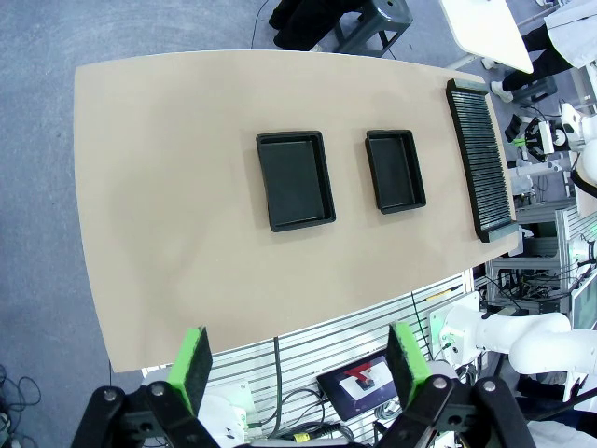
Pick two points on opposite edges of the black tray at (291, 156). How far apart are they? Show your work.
Physical size ≈ 18.8 cm
Edges: (288, 133), (303, 226)
Apparent size = √((303 - 288)² + (226 - 133)²) = 94 px
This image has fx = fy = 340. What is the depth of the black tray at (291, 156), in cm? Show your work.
Depth = focal length × physical size / apparent size = 340 × 18.8 / 94 = 68.0 cm
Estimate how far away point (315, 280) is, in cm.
68.0
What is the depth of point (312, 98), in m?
0.70
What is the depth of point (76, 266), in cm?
121.0
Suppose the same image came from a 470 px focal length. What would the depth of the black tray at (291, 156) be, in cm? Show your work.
Depth = focal length × physical size / apparent size = 470 × 18.8 / 94 = 94.0 cm
